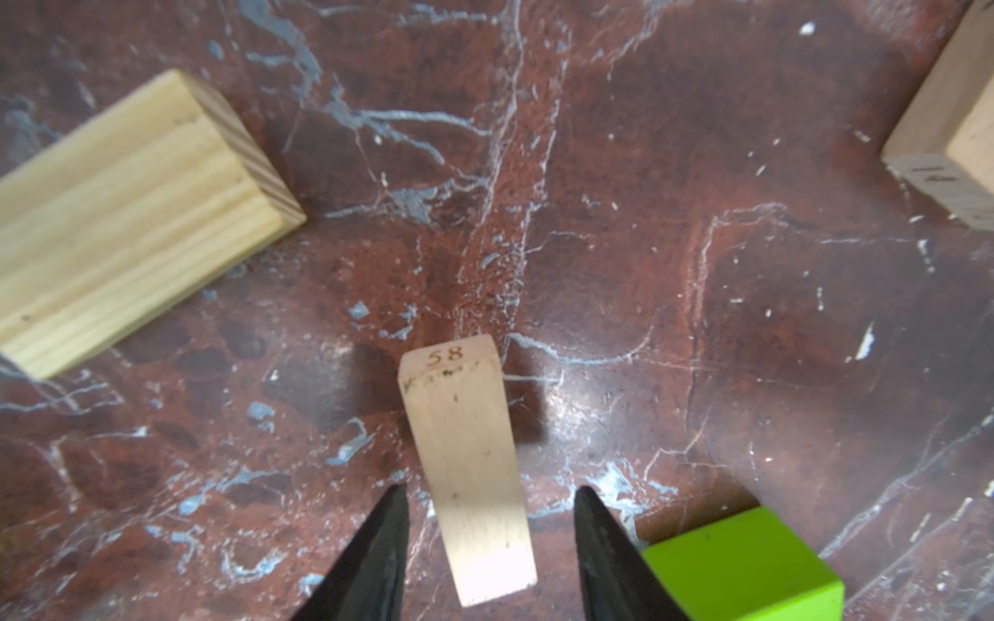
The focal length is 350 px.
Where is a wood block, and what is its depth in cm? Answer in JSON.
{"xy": [450, 378], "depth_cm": 8.5}
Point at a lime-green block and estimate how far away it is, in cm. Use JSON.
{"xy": [736, 570], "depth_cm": 11.7}
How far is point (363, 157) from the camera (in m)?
0.08
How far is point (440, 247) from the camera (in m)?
0.09
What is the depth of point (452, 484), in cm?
9.4
